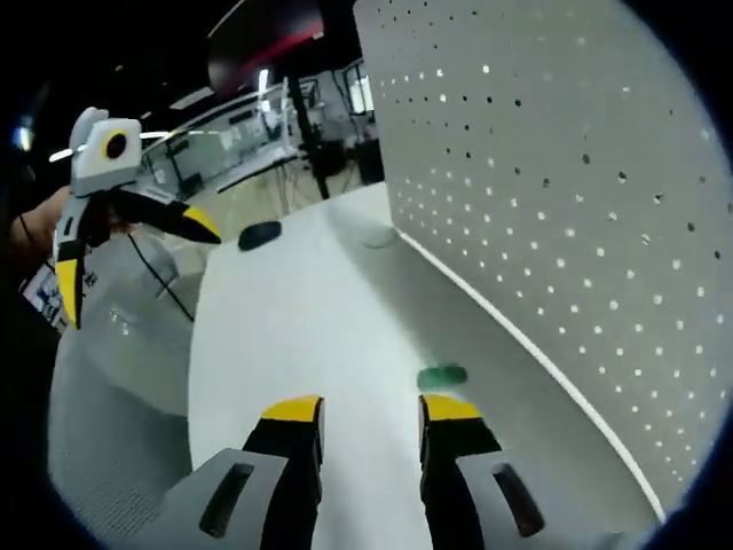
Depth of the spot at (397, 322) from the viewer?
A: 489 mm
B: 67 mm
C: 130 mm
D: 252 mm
D
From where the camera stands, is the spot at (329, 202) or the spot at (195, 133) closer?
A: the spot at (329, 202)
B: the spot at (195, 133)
A
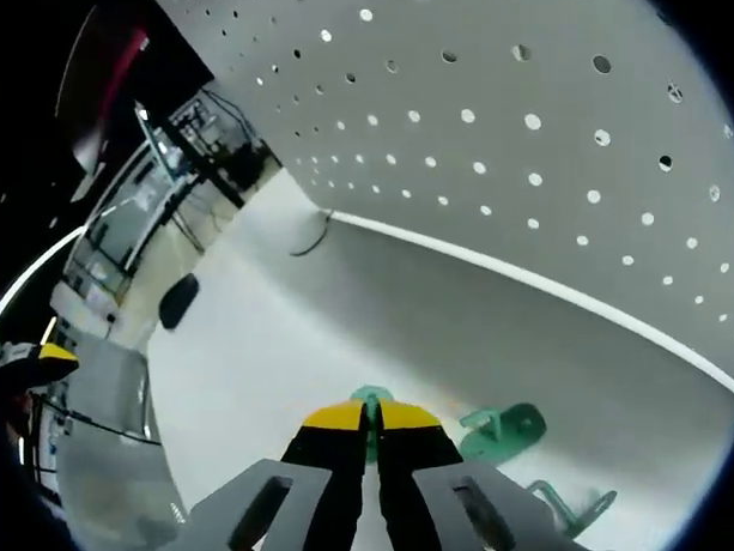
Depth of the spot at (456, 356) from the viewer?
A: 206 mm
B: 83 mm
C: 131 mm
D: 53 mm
C
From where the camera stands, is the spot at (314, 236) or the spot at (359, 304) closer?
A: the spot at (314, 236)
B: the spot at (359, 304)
B
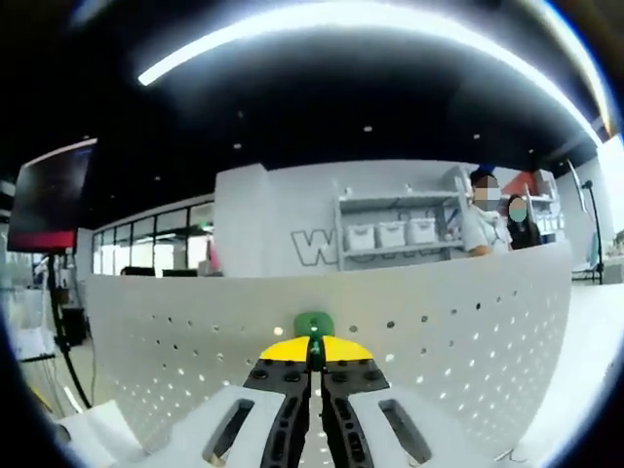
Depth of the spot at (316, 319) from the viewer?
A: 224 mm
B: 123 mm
B
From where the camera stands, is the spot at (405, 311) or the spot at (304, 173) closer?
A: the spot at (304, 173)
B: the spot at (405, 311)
B
